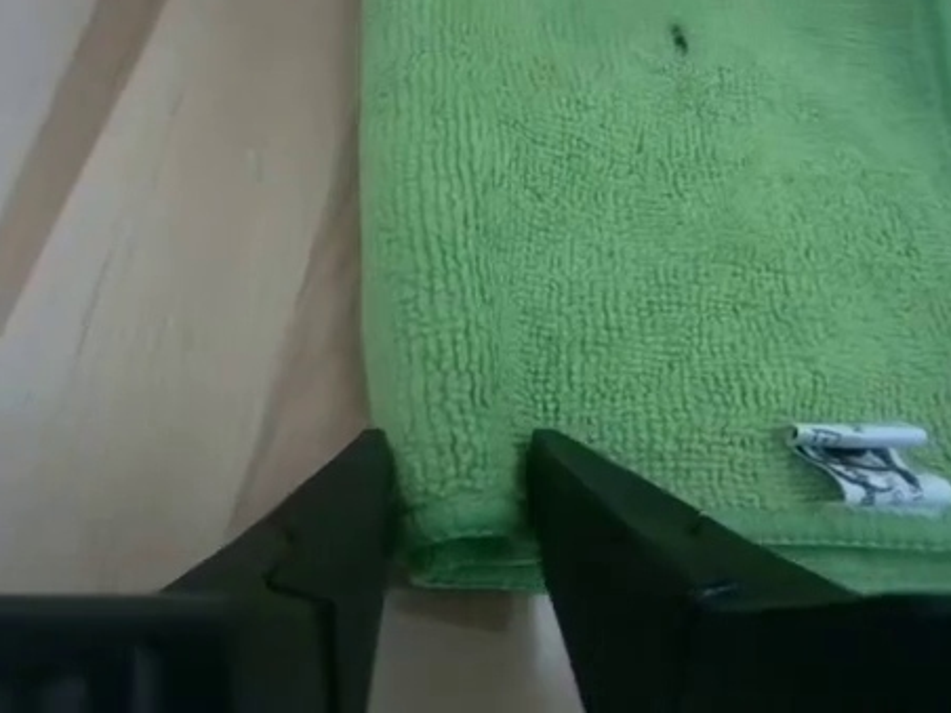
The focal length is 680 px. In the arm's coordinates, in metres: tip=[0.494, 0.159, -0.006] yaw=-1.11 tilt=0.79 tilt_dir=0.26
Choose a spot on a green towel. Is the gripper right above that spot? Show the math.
Green towel: pixel (716, 196)
Going straight down, the gripper lands at: (458, 452)
Gap right in the picture ~ 0.059 m
Gap up in the picture ~ 0.058 m
Picture right, in the arm's axes = (cos(yaw), sin(yaw)) = (cos(-1.11), sin(-1.11)) = (0.445, -0.896)
Picture up, in the arm's axes = (-sin(yaw), cos(yaw)) = (0.896, 0.445)
Move = gap right * picture right + gap up * picture up = 0.059 * (0.445, -0.896) + 0.058 * (0.896, 0.445) = (0.078, -0.027) m
Goal = tip + move = (0.494, 0.159) + (0.078, -0.027) = (0.572, 0.132) m
Distance to move = sqrt(0.078**2 + (-0.027)**2) = 0.083 m
Lined up (within 0.02 m)? 0.083 >= 0.02, so no
